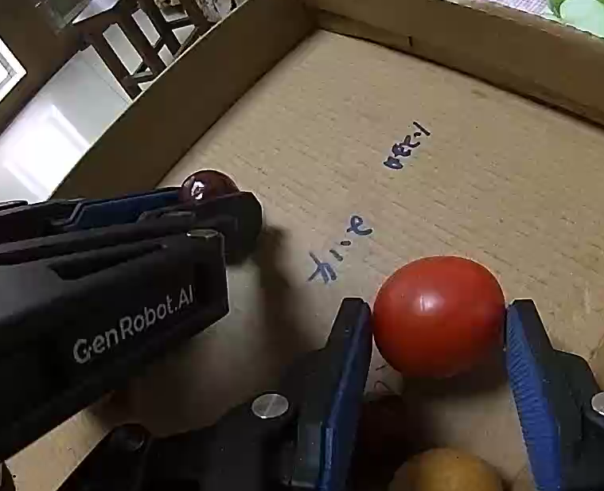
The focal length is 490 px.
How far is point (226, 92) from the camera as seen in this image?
22.9 centimetres

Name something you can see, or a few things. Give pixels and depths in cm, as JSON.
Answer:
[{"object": "red tomato", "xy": [438, 316], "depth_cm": 11.2}]

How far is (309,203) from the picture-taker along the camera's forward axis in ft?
0.599

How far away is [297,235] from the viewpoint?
7.00 inches

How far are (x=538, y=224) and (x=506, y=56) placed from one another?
0.066m

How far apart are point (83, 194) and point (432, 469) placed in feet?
0.591

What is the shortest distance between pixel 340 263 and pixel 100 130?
2.069 meters

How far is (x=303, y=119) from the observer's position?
0.679ft

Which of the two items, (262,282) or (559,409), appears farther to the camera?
(262,282)

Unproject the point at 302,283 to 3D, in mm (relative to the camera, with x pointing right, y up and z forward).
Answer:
(0, -13, 167)

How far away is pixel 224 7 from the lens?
65.21 inches

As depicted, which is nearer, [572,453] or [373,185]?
[572,453]

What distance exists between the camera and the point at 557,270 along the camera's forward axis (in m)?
0.133

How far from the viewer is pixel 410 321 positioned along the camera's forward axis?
0.377ft

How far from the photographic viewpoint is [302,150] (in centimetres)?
19.8

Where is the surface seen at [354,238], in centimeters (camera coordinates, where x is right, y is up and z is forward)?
(1.8, 0.2, 16.7)

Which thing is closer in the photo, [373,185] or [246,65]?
[373,185]
